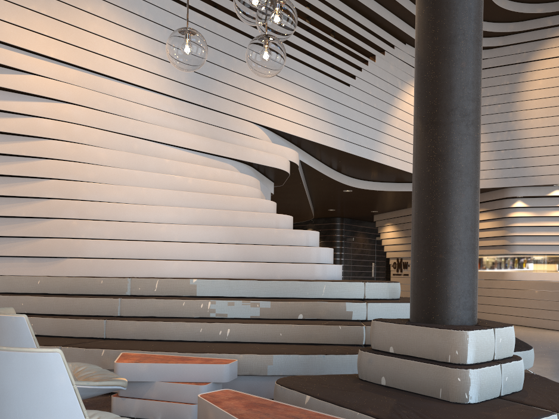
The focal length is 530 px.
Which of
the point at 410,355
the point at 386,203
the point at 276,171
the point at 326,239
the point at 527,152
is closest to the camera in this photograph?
the point at 410,355

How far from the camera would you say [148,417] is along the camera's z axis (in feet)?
10.8

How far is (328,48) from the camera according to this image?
8.19 meters

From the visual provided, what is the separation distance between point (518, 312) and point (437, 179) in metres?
8.76

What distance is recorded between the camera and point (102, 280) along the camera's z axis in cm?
477

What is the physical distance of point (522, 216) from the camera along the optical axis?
1051cm

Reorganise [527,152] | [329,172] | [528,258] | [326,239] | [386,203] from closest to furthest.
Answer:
[329,172] → [527,152] → [528,258] → [386,203] → [326,239]

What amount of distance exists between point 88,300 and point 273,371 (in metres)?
1.88

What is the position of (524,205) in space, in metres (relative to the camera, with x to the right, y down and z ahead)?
(4.78, -0.07, 10.38)

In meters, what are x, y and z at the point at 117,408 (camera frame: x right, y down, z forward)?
(-1.08, 1.32, 3.36)

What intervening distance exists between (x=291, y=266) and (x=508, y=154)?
6822 mm

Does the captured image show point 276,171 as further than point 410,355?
Yes

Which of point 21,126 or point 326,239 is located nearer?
point 21,126

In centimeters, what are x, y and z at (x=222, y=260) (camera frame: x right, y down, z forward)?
(-57, 51, 520)

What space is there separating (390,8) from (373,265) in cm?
802

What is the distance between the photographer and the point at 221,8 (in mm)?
6649

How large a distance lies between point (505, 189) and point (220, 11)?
6734 millimetres

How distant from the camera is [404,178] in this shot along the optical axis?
10.6 metres

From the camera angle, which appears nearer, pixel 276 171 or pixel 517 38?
pixel 276 171

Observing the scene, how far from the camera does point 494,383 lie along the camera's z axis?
2.60 meters

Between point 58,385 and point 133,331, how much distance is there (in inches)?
122

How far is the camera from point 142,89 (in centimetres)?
565

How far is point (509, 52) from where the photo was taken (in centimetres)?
1052
